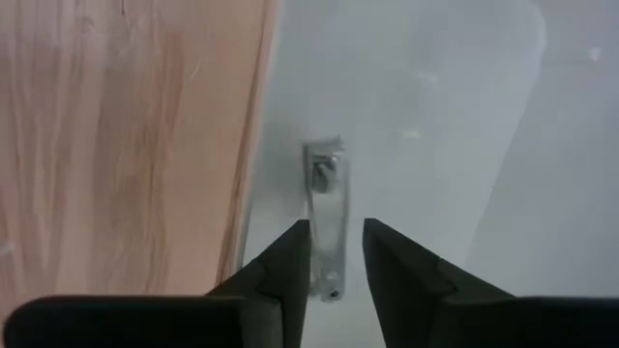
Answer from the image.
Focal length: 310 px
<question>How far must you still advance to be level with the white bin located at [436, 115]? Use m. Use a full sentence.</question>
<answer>To be level with the white bin located at [436, 115], the gripper must still advance 0.04 m.</answer>
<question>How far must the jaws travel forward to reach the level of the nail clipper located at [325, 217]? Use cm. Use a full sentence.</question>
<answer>Along where the gripper points, the separation between its tips and the nail clipper located at [325, 217] is 3 cm.</answer>
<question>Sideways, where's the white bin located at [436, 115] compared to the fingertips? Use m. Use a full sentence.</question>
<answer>Lining my fingers up with the white bin located at [436, 115] takes a sideways move of 0.04 m to the right.</answer>
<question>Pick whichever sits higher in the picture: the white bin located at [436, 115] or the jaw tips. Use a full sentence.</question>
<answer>In the picture, the white bin located at [436, 115] appears higher than the jaw tips.</answer>
